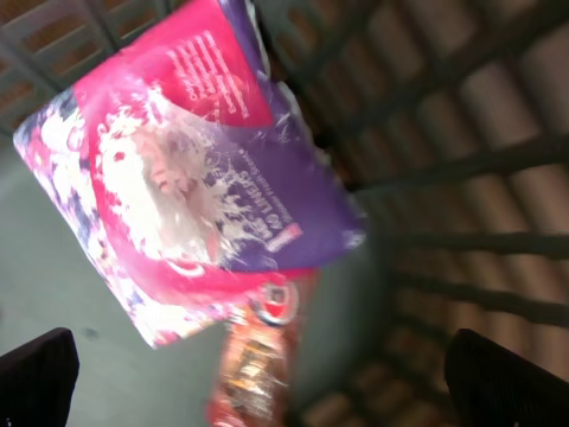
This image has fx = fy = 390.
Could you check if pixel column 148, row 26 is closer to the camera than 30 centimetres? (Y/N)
Y
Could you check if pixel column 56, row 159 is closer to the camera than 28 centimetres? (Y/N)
Y
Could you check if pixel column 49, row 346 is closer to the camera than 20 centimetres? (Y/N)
Y
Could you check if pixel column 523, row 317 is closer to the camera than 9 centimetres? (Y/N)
N
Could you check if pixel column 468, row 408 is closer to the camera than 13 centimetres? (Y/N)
Y
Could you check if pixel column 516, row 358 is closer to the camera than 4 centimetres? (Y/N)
N
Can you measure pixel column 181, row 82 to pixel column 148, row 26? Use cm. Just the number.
5.3
